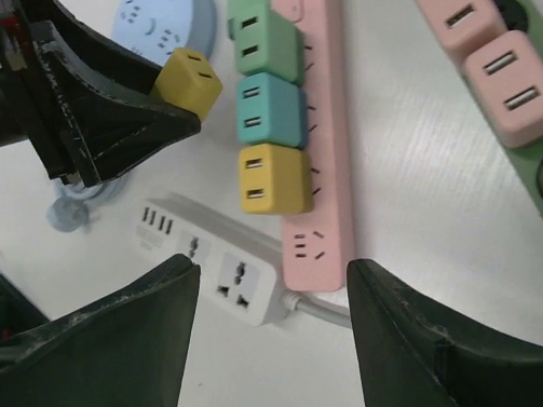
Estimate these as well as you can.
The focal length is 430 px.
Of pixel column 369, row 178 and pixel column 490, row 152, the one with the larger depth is pixel column 369, row 178.
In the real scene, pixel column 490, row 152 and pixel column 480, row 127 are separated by 16 mm, point to point.
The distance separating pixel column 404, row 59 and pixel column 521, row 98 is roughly 117 mm.
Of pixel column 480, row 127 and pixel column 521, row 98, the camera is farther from pixel column 480, row 127.
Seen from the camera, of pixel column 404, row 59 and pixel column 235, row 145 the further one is pixel column 235, row 145.
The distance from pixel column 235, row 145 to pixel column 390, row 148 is 130 mm.
